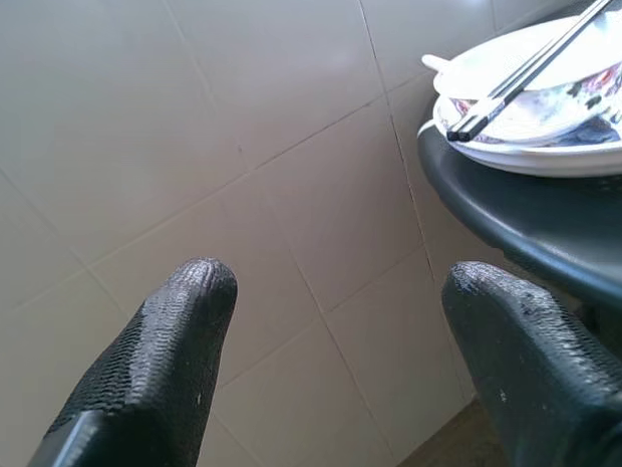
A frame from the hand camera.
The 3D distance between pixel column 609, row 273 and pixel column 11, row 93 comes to 44 centimetres.
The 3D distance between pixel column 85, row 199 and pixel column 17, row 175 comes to 6 centimetres.
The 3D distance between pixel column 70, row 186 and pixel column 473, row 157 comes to 35 centimetres.
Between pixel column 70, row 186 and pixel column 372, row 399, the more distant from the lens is pixel column 372, row 399.
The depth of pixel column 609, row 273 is 20 centimetres.
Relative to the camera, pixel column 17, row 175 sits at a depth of 36 centimetres.
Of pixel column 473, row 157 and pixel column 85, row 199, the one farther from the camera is pixel column 85, row 199.
